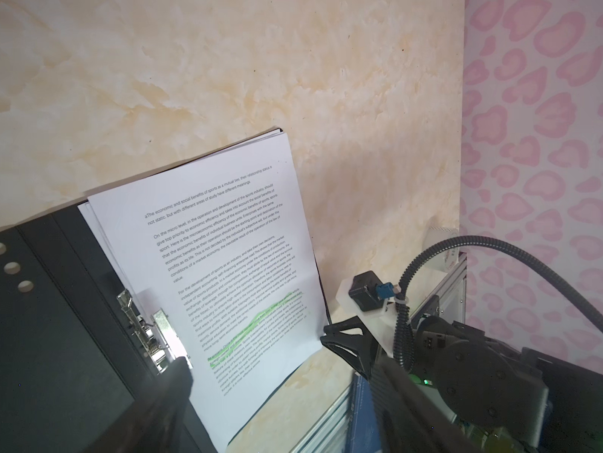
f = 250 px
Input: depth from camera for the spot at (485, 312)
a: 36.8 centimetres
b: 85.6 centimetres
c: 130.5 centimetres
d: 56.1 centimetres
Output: b
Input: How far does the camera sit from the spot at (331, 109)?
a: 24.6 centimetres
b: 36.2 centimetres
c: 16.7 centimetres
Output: b
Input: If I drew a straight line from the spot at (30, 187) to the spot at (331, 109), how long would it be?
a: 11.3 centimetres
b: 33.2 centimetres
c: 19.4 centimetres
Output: b
